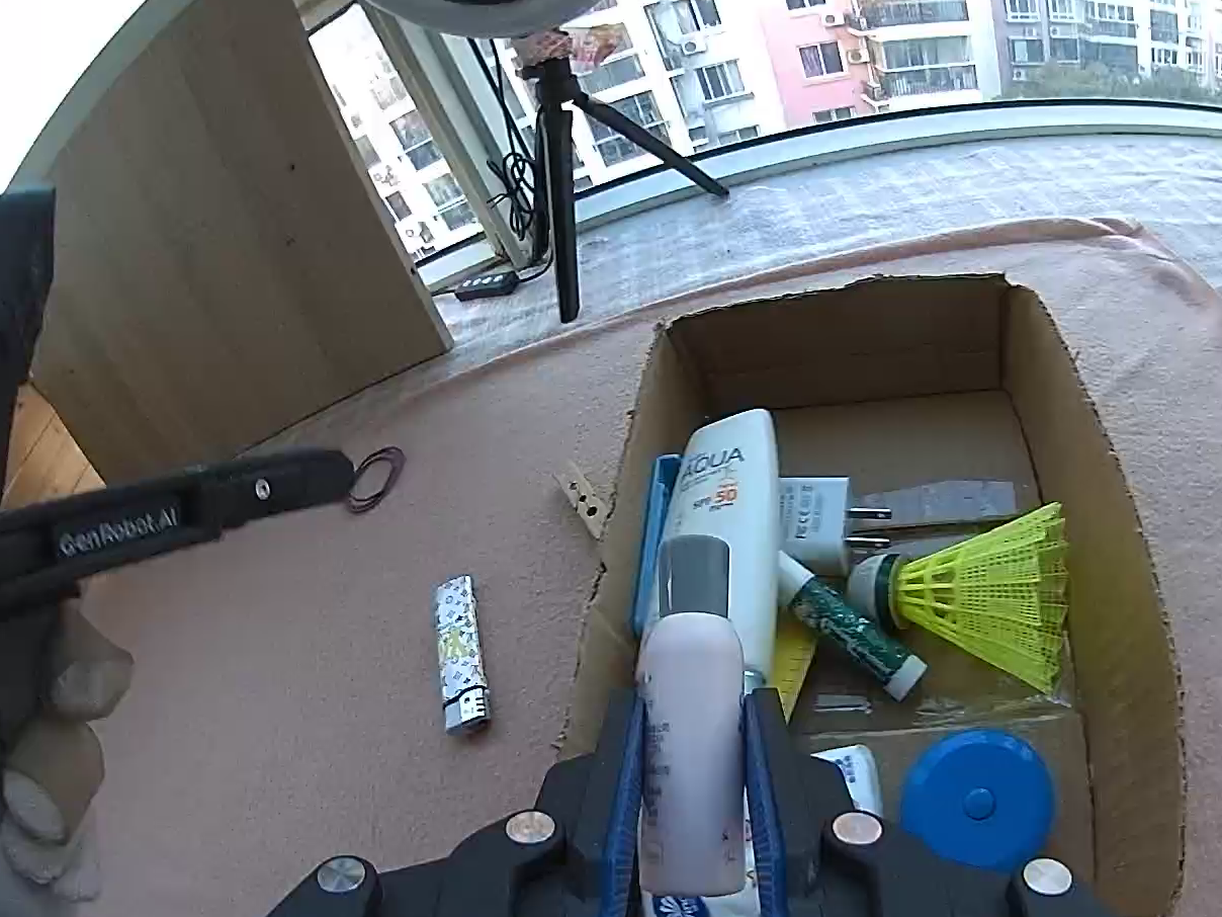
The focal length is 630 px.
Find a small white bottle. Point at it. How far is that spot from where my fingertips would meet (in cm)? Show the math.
Where the fingertips would meet: at (696, 722), depth ≈ 12.9 cm
Small white bottle: at (691, 660), depth ≈ 11.3 cm
Ahead = object depth - fingertip depth = 11.3 - 12.9 = -1.6 cm
Right of the fingertips ≈ -0.1 cm
Down from the fingertips ≈ -1.6 cm
Straight-line distance = sqrt(ahead^2 + right^2 + down^2) = sqrt((-1.6)^2 + (-0.1)^2 + (-1.6)^2) = 2.3 cm
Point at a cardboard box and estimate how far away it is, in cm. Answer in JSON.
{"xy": [882, 382], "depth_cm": 27.6}
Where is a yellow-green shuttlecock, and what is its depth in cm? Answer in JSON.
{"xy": [994, 592], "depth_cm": 16.9}
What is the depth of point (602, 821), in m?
0.079
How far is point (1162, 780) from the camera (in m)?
0.119
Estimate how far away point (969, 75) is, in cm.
42.9
